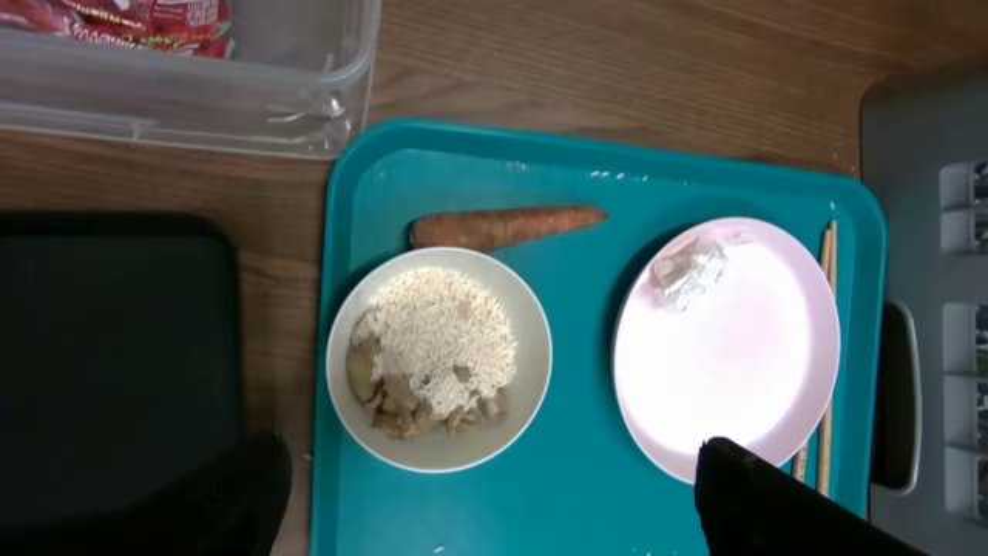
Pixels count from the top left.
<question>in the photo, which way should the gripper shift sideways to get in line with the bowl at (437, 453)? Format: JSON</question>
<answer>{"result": "left"}</answer>
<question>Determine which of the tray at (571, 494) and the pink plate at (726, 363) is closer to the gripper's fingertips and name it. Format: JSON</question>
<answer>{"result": "tray"}</answer>
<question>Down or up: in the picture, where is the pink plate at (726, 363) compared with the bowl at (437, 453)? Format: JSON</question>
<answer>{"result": "up"}</answer>
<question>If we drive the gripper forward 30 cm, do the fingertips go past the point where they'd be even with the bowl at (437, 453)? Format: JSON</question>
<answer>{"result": true}</answer>
